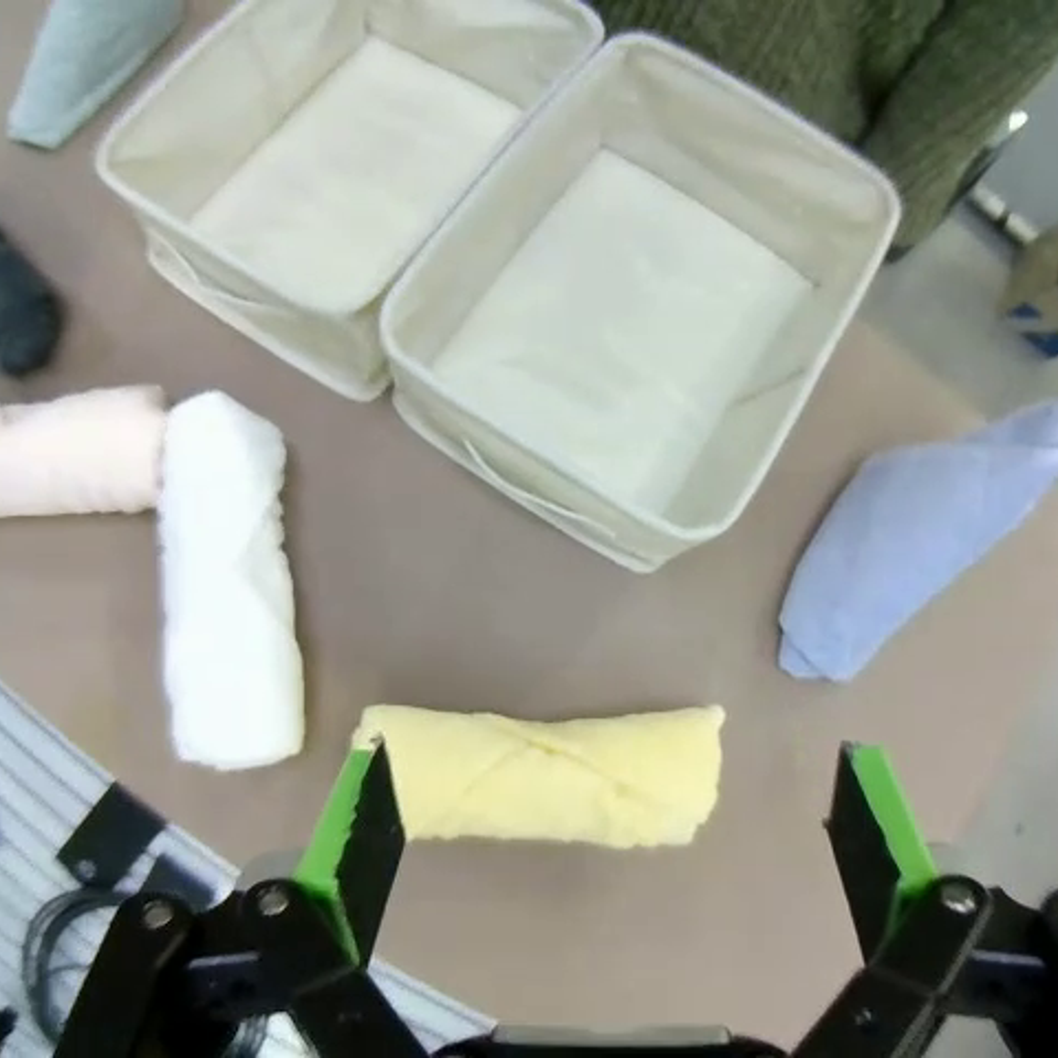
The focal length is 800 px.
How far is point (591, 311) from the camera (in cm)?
55.6
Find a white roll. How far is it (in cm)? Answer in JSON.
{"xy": [232, 660], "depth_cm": 41.8}
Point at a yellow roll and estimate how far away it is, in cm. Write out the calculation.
Pixel: (624, 781)
Opposite edges: (540, 724), (540, 838)
Span in pixels = 838 - 724 = 114 px
Actual span: about 6.8 cm
Distance from the camera = focal length * actual span / span in pixels = 800 * 6.8 / 114 = 47.7 cm
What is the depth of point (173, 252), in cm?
43.5
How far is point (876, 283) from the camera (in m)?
1.677
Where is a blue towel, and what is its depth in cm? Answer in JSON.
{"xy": [922, 512], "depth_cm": 47.9}
